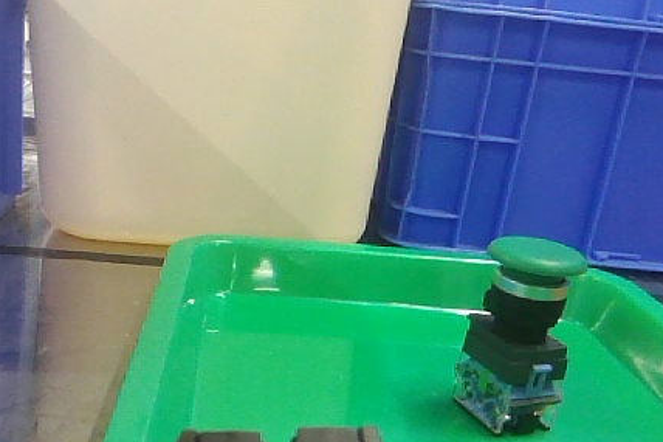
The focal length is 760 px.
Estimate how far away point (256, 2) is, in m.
0.43
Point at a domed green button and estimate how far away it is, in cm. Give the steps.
Pixel: (539, 258)
Edges: (488, 247), (585, 267)
Apparent size = √((585 − 488)² + (267 − 247)²) = 99 px
Physical size ≈ 3.6 cm
Distance from the camera = focal length × physical size ÷ apparent size = 760 × 3.6 ÷ 99 = 27.6 cm
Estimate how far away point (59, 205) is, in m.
0.48
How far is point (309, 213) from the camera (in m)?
0.49
